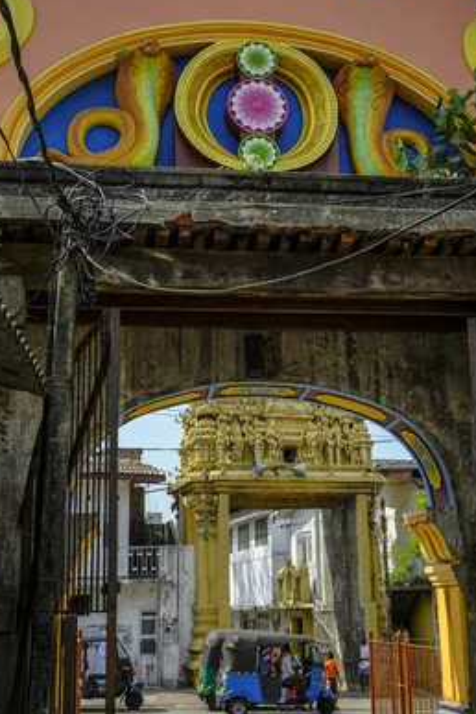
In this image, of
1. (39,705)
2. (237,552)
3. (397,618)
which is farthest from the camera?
(237,552)

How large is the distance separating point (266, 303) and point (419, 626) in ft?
71.9

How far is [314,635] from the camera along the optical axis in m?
30.9

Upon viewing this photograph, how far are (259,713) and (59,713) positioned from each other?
53.0 ft

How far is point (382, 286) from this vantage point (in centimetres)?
822

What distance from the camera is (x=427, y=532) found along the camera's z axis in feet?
32.2

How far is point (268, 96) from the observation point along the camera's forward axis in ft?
36.3

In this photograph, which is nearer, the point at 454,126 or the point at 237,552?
the point at 454,126

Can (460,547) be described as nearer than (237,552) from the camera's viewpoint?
Yes

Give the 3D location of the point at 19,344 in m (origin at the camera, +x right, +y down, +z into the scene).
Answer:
(-1.27, -0.07, 5.79)

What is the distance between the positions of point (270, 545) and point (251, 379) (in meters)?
28.7

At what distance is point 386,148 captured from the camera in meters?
11.1

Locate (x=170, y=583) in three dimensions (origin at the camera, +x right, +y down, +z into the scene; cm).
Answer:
(-191, 645, 2821)

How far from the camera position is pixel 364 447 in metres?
26.4

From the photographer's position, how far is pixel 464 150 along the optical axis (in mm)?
10010

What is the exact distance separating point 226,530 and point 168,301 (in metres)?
18.8

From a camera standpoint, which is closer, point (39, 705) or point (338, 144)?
point (39, 705)

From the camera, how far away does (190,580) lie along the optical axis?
27.9 meters

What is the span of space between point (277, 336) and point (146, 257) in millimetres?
2108

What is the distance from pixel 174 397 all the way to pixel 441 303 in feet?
9.29

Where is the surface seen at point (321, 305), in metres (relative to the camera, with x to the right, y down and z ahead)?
(0.72, -0.44, 8.47)

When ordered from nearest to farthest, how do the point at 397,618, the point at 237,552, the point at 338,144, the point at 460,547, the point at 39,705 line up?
the point at 39,705 < the point at 460,547 < the point at 338,144 < the point at 397,618 < the point at 237,552

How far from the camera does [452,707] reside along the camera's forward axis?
9496mm
